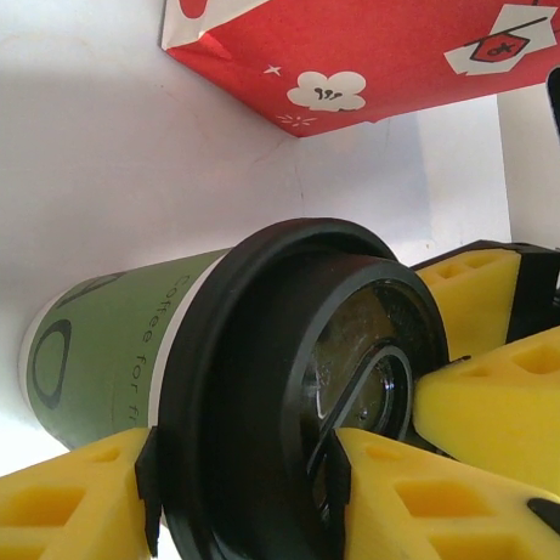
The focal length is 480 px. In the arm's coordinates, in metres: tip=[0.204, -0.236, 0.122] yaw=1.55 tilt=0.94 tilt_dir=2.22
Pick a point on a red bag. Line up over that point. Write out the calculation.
Red bag: pixel (324, 57)
Spot straight below the gripper: (243, 452)
Gap right in the picture ≈ 0.091 m
Gap up in the picture ≈ 0.131 m
Picture right, in the arm's axes = (cos(yaw), sin(yaw)) = (cos(1.55), sin(1.55)) = (0.021, 1.000)
Picture up, in the arm's axes = (-sin(yaw), cos(yaw)) = (-1.000, 0.021)
Move = gap right × picture right + gap up × picture up = 0.091 × (0.021, 1.000) + 0.131 × (-1.000, 0.021) = (-0.129, 0.094) m
New position = tip + move = (0.204, -0.236) + (-0.129, 0.094) = (0.075, -0.142) m
Distance to move = √((-0.129)² + 0.094²) = 0.160 m
Lined up already (within 0.02 m)? 0.160 ≥ 0.02, so no
